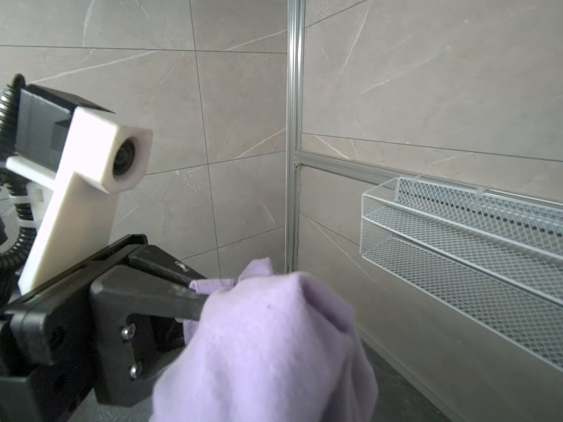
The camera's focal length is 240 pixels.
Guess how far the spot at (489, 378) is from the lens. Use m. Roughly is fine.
0.48
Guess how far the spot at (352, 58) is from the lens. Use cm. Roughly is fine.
56
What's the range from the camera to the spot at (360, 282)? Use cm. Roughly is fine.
68
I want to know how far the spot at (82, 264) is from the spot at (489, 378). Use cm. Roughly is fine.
65
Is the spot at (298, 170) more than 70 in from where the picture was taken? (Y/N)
N
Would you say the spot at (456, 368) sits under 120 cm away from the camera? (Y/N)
Y
